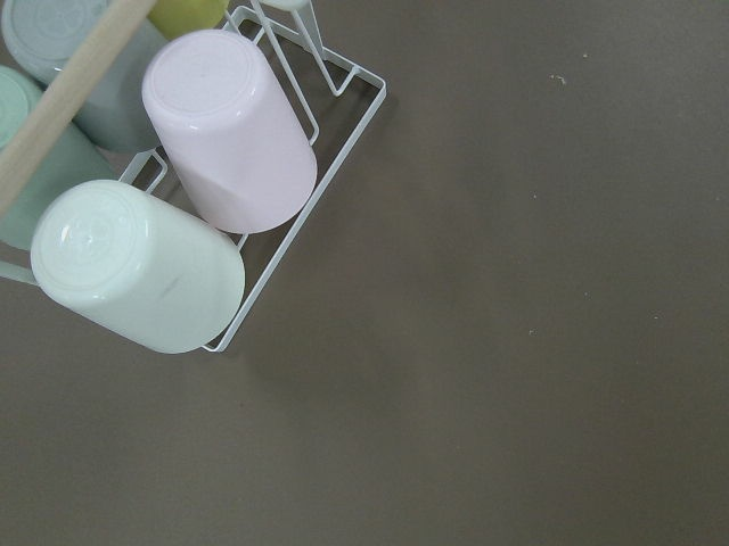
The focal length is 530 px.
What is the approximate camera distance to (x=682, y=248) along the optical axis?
36.3 cm

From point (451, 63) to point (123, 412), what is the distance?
34.6 centimetres

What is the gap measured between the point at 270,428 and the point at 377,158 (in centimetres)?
20.5

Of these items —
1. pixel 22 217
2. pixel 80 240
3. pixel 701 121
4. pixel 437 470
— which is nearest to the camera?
pixel 80 240

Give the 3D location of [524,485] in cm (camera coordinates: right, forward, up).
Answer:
(10.4, 34.4, -13.6)

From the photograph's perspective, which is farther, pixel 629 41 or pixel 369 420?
pixel 629 41

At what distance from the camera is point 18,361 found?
1.243 ft

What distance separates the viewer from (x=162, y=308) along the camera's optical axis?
9.45 inches

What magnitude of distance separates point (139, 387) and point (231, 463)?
8.4cm

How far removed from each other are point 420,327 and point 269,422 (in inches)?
4.81

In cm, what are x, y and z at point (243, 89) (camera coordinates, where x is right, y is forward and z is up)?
(-5.3, 22.9, 8.1)

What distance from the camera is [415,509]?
1.135 feet

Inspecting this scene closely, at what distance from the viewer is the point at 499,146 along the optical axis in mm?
383

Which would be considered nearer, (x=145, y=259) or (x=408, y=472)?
(x=145, y=259)

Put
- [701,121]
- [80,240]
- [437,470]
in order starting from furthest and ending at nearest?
[701,121] > [437,470] > [80,240]

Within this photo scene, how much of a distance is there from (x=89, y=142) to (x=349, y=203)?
0.17m

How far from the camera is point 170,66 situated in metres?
0.23

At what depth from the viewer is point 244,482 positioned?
356 millimetres

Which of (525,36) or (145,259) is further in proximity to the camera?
(525,36)

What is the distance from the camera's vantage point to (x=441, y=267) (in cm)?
37.1

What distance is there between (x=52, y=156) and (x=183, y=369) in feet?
0.56

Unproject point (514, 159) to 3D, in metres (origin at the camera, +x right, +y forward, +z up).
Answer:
(0.107, 0.381, 0.084)

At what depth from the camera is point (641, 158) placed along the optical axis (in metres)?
0.38
